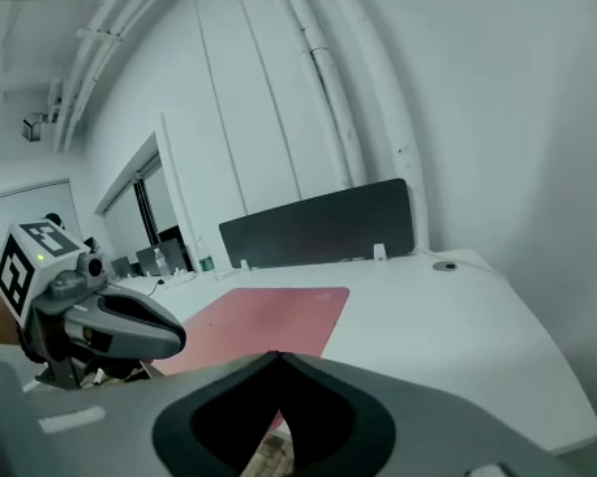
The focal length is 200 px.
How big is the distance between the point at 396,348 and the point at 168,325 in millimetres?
319

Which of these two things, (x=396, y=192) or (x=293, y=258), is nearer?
(x=396, y=192)

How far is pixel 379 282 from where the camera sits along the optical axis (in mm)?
505

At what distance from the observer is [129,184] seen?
1.595m

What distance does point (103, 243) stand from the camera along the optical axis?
2049 millimetres

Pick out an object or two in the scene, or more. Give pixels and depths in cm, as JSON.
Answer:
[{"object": "mat", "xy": [269, 316], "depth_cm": 46.3}]

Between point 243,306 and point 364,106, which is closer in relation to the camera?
point 243,306

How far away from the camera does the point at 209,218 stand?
1.077 m

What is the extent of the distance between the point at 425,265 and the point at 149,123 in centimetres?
178.8

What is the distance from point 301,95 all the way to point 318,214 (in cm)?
49.7

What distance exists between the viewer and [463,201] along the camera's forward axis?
1.919 feet

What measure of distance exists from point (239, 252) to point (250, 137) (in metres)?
0.538

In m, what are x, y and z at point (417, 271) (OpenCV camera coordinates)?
(0.330, 0.085, 0.500)

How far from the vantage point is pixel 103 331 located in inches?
4.03

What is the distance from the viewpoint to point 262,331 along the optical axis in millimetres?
402

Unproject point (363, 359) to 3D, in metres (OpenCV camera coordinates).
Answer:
(0.104, 0.185, 0.269)

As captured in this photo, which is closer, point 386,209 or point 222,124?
point 386,209

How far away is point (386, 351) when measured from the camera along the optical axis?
0.272m
